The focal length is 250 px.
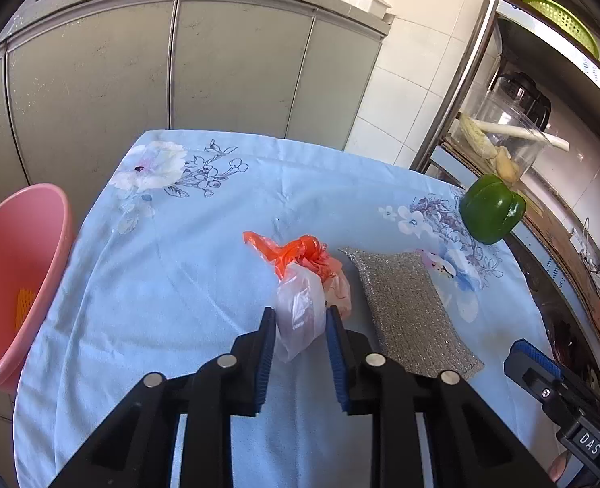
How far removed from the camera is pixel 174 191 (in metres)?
0.199

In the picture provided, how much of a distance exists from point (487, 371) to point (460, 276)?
104mm

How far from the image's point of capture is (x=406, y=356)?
14.1 centimetres

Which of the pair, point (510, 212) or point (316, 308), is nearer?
point (316, 308)

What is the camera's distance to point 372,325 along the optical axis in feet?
0.525

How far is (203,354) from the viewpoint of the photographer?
0.123 metres

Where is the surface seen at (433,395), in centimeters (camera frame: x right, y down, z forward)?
(4.3, 4.8, 6.1)

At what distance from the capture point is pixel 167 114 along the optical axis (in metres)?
0.479

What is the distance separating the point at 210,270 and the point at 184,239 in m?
0.035

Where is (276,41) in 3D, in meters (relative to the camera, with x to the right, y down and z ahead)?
(-0.064, -0.547, 0.502)

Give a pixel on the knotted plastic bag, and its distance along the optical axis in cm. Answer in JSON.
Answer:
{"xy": [303, 301], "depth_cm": 11.6}

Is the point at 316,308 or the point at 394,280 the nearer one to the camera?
the point at 316,308

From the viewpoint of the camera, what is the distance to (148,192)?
0.189 metres

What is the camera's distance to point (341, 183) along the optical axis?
0.258 meters

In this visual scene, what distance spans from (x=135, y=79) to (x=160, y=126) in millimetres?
149

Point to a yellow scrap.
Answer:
[23,308]

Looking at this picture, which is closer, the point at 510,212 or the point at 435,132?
the point at 510,212

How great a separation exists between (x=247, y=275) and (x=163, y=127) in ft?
1.784

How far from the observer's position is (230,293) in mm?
152

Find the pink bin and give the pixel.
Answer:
(30, 261)
